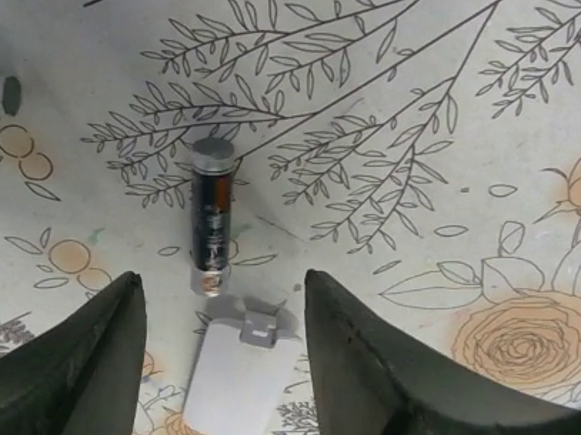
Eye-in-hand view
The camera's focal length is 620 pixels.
From where the camera is, is the surface at column 329, row 372 the more distant one compared to the surface at column 530, row 156? Return a boolean.
Answer:
False
Say the depth of the surface at column 112, row 117. Roughly is fine.
Answer:
About 6 inches.
Estimate the distance between the camera and the surface at column 321, row 278. Roughly is fine.
Answer:
Roughly 6 inches from the viewpoint.
In this picture, how far from the camera is the surface at column 180, row 169? Roughly is fine.
Answer:
I'd estimate 6 inches.
